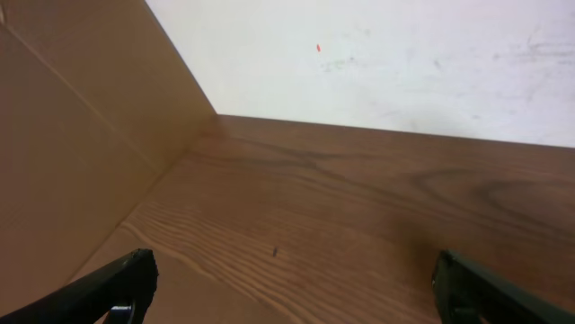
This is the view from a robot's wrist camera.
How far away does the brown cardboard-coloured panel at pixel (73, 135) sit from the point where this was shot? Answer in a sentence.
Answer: I'd estimate 50.4 centimetres.
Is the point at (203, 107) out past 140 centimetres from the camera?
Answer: no
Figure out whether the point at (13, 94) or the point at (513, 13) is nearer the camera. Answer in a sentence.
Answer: The point at (513, 13) is nearer the lens.
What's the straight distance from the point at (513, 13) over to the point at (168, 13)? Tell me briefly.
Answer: Around 56.9 centimetres.
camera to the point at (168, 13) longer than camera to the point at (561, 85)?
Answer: yes
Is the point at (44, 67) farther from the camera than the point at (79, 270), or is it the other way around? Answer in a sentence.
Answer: It's the point at (79, 270).
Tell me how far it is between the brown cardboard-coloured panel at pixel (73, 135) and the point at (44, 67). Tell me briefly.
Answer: Around 11.5 centimetres.
